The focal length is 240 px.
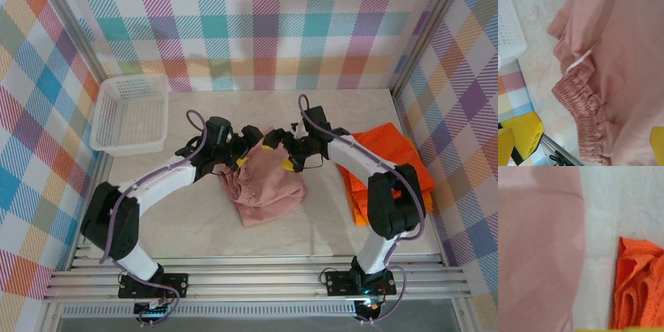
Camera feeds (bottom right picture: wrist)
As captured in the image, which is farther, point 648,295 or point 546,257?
point 648,295

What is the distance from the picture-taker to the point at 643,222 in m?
0.51

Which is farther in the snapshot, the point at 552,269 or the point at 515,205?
the point at 552,269

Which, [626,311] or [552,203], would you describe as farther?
[626,311]

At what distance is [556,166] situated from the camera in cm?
22.1

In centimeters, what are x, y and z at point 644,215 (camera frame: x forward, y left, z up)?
(50.7, -13.8, 7.2)

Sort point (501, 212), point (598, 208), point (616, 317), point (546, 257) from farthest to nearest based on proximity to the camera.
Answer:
point (616, 317), point (598, 208), point (546, 257), point (501, 212)

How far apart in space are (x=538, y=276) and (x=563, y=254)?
0.111 feet

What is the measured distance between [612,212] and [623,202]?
0.140 ft

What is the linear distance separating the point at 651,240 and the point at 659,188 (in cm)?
12.5

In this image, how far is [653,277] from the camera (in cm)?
42.5

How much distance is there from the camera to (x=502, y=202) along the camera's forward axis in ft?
0.66

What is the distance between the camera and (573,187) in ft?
0.79

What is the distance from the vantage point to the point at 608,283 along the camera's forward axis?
41.4cm

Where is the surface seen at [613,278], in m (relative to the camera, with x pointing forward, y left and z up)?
(0.424, -0.059, -0.054)

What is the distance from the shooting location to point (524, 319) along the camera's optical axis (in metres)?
0.21

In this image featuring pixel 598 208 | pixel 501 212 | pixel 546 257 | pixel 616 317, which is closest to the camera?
pixel 501 212

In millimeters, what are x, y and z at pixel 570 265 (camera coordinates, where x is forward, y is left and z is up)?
(244, 11, -17)

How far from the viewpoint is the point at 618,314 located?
1.363 feet

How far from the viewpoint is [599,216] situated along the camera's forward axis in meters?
0.38

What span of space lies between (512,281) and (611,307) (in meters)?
0.26

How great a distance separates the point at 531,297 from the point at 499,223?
0.07 meters

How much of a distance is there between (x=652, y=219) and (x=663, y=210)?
70 mm
